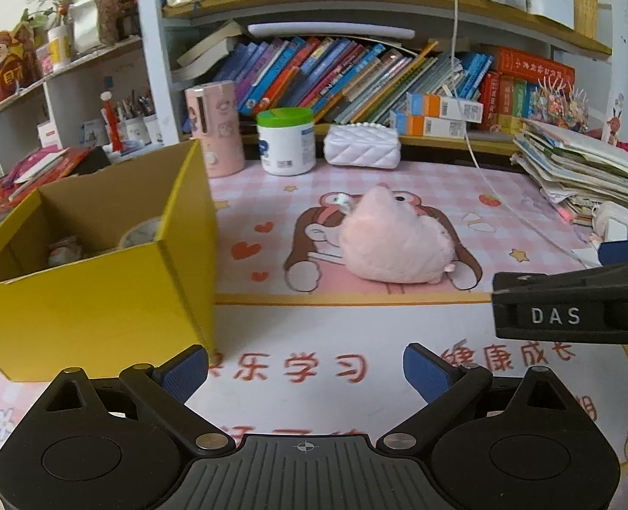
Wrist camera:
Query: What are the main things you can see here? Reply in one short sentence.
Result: I can see a yellow box, a pink tumbler, a white jar with a green lid, a small white quilted purse, a pink plush object, a stack of papers, shelves of books and a black gripper.
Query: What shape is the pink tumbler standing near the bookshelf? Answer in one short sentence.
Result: The pink tumbler is a tall, upright cylinder.
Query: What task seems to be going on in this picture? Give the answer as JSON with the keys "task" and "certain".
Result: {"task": "possibly picking up or moving objects on a desk with a gripper", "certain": false}
Query: Which has the larger depth value, the spot at pixel (183, 129) or the yellow cardboard box at (92, 283)?
Result: The spot at pixel (183, 129), it's more distant.
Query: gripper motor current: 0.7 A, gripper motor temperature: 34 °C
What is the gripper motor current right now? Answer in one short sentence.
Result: The gripper motor current is 0.7 A.
